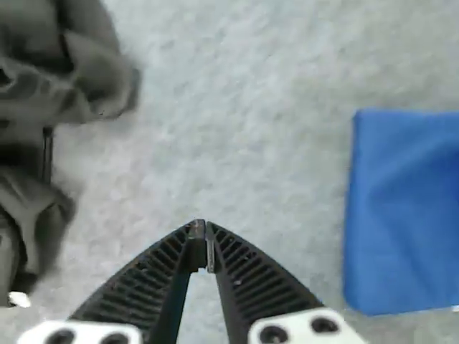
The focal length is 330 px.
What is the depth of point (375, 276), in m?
0.231
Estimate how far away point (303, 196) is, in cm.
23.2
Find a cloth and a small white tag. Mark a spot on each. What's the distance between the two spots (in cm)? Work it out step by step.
Cloth: at (402, 234), depth ~ 22.8 cm
Small white tag: at (19, 299), depth ~ 21.7 cm
Gap in the image plane ~ 26.4 cm
Depth gap = 22.8 - 21.7 = 1.1 cm
Straight-line distance = sqrt(gap in the image plane**2 + depth gap**2) = sqrt(26.4**2 + 1.1**2) = 26.4 cm
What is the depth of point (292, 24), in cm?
20.8
